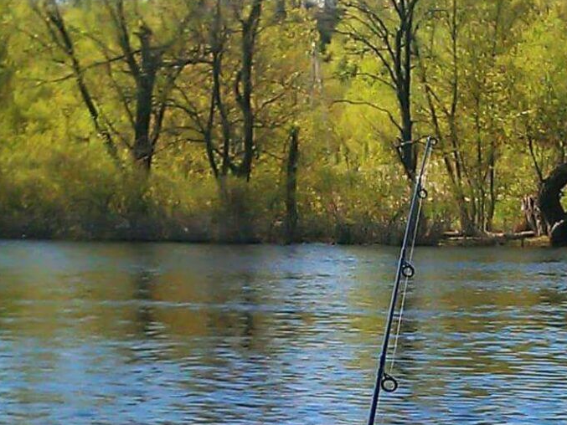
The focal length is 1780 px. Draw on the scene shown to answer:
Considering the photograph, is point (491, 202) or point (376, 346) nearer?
point (376, 346)

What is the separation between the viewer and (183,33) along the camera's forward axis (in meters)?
68.2

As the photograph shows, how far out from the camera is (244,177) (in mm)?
68099

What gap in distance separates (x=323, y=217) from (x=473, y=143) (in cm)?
692

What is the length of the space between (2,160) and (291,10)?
12588 mm

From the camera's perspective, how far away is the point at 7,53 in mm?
71379

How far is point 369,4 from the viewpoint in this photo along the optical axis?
228 feet

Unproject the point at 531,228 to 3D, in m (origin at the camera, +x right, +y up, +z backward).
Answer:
(9.69, -0.63, -69.15)

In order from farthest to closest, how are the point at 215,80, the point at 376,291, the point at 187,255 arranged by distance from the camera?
the point at 215,80
the point at 187,255
the point at 376,291

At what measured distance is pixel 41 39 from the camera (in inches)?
2749

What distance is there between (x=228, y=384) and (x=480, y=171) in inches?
1892

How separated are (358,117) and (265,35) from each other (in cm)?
698

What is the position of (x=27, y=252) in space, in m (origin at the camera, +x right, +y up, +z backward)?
(-8.36, -1.31, -58.64)

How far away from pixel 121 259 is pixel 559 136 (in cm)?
1994

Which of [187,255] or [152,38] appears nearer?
[187,255]

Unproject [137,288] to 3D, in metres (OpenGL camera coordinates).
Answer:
(-3.37, -1.76, -41.39)

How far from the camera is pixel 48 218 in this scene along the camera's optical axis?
68.8 metres

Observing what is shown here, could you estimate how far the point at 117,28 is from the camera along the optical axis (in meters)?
68.8

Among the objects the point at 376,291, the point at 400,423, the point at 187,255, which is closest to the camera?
the point at 400,423

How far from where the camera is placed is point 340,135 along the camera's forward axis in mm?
70689

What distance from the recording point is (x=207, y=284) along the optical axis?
43.3 metres

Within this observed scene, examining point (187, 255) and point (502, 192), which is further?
point (502, 192)

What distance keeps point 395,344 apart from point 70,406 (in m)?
8.60
